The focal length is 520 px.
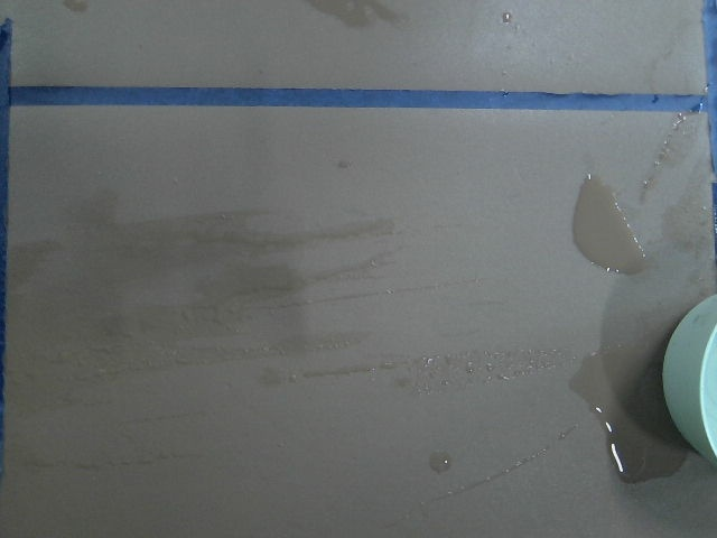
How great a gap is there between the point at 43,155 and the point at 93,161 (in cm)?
2.6

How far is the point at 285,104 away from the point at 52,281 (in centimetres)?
15.2

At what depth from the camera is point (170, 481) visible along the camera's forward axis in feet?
0.88

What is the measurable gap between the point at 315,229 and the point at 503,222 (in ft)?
0.34

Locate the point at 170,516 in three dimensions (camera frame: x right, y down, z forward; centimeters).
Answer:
(-9.7, 12.6, 26.8)

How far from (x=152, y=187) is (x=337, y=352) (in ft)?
0.43

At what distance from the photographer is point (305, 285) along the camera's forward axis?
0.28m

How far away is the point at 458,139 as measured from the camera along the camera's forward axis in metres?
0.29

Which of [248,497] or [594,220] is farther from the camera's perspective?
[594,220]

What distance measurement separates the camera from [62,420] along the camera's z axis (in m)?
0.27

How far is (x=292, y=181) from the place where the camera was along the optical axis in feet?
0.92

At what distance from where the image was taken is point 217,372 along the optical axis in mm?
273

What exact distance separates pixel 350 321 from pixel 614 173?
17.2 cm

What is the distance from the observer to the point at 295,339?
277mm

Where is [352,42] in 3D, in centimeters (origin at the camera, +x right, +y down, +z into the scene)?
(-0.4, -12.6, 28.5)

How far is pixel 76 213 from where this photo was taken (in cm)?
27.0

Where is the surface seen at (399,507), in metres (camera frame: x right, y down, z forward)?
(0.022, 0.126, 0.279)

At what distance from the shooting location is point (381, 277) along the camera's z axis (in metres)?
0.28

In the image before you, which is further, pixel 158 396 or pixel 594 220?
pixel 594 220

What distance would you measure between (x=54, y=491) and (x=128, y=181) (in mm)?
163
